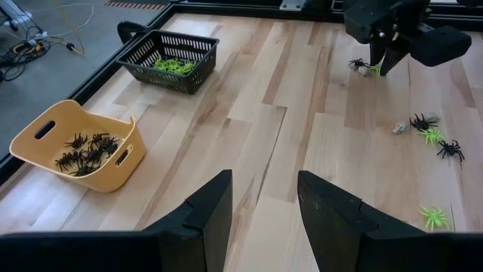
How big is the sideways gap from the hand to the black spider at column 450, row 149, and which way? Answer in a sentence. Taken left-right from the claw, the black spider at column 450, row 149 is located 25.3 centimeters to the right.
How big is the sideways gap from the hand to the green spider at column 435, row 214, and which way? Answer in a sentence. Taken left-right from the claw, the green spider at column 435, row 214 is located 19.9 centimeters to the right.
Give the along-axis distance from the fingertip plane to the green spider at column 435, row 214. Answer in a sentence. Counting only the direction the gripper points, the green spider at column 435, row 214 is ahead of the jaw tips by 12.5 centimeters.
